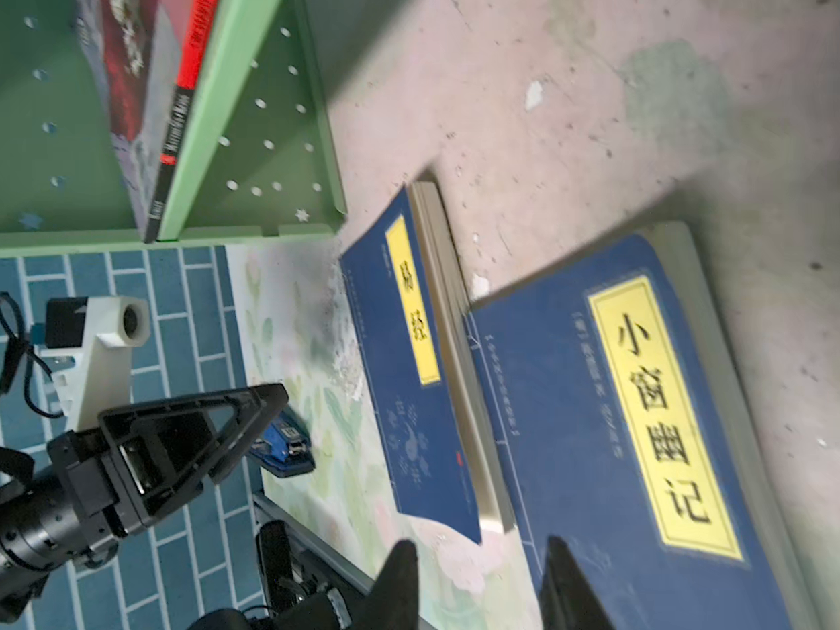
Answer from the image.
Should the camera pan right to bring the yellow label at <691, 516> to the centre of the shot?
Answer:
yes
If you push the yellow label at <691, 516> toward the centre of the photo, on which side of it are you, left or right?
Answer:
right
